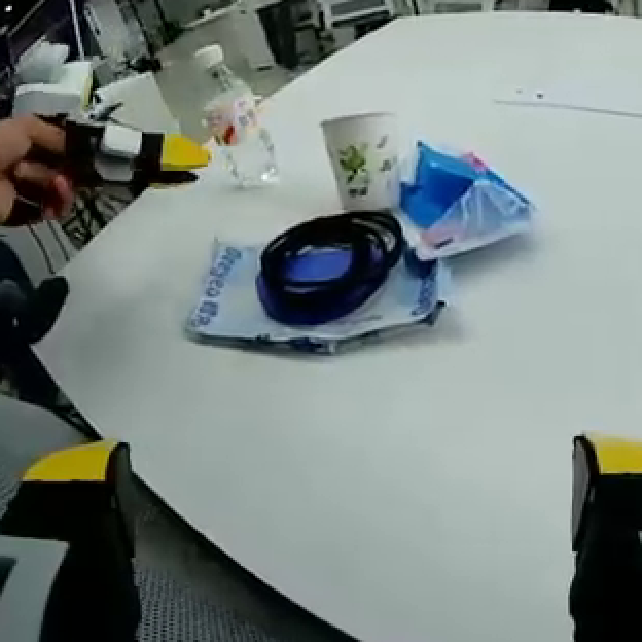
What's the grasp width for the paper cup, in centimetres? 5.4
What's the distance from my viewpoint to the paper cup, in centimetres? 33.9
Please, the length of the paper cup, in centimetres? 7.8
